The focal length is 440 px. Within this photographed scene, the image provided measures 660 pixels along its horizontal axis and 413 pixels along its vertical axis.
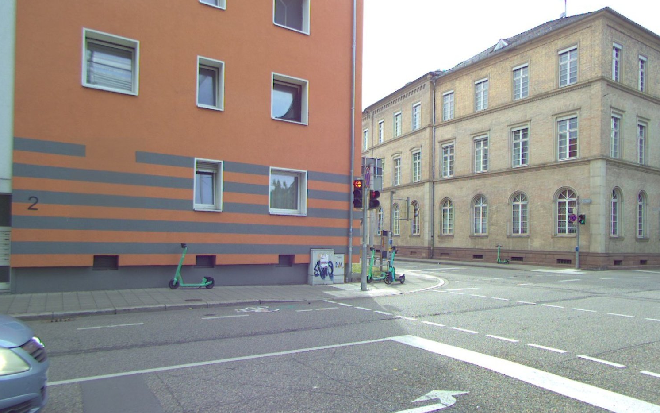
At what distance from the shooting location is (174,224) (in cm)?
1147

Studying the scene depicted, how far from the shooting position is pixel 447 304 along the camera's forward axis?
30.7 ft

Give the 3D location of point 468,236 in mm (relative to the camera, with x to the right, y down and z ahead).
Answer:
(9864, 2043, 31309)

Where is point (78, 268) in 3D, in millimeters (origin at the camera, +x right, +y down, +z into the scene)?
(-6130, 1434, 10353)

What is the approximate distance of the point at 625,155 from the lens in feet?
86.5

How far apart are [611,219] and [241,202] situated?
76.1 feet

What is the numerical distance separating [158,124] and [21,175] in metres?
3.33

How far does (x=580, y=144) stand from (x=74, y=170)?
25.3 meters

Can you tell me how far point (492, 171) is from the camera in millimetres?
29969

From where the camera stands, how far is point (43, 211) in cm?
987

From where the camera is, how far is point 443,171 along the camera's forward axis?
34.3 metres

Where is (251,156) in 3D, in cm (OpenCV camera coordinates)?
(-232, -140, 1279)

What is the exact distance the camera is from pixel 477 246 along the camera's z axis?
30.5 meters

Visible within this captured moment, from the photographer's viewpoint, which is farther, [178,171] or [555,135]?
[555,135]

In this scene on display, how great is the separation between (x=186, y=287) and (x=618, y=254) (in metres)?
24.9

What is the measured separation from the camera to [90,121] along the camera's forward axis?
34.5ft

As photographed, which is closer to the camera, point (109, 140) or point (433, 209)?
point (109, 140)

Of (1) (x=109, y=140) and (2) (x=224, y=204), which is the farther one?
(2) (x=224, y=204)

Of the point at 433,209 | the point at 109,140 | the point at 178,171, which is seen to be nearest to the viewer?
the point at 109,140

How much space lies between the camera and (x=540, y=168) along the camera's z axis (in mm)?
27146

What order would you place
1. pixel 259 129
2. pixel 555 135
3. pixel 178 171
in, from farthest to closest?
pixel 555 135 → pixel 259 129 → pixel 178 171

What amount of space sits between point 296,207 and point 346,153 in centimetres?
248

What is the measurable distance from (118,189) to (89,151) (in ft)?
3.70
